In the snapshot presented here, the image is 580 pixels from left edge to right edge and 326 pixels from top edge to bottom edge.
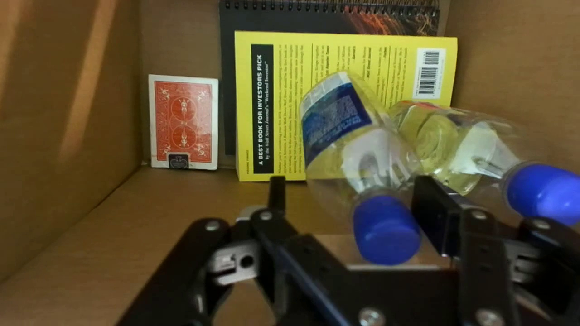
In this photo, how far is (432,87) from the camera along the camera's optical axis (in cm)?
32.1

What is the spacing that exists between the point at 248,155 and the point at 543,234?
0.798 feet

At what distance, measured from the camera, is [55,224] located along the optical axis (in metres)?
0.186

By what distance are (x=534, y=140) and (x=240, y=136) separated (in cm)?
23.3

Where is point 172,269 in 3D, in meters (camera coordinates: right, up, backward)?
(-0.034, -0.030, -0.093)

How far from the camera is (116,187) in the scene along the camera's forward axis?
10.82 inches

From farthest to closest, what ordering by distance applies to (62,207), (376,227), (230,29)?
1. (230,29)
2. (62,207)
3. (376,227)

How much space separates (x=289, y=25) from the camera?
321mm

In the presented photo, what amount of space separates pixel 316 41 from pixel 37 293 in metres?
0.263

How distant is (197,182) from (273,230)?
0.693 ft

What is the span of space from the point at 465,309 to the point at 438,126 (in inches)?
7.24

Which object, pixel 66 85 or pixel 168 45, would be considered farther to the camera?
pixel 168 45

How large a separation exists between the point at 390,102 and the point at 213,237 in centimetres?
25.9

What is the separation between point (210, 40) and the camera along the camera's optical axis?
1.064 ft

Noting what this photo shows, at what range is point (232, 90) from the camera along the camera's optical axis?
327 mm

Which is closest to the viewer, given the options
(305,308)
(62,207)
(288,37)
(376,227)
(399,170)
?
(305,308)

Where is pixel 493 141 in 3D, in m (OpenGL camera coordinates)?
(0.120, 0.013, -0.198)

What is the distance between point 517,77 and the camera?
0.255 metres

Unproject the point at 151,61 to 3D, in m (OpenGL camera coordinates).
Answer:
(-0.137, 0.100, -0.324)

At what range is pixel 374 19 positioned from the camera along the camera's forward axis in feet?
1.078

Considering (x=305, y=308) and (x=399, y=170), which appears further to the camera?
(x=399, y=170)

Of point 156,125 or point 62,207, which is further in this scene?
point 156,125

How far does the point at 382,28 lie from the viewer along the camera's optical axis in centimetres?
33.2
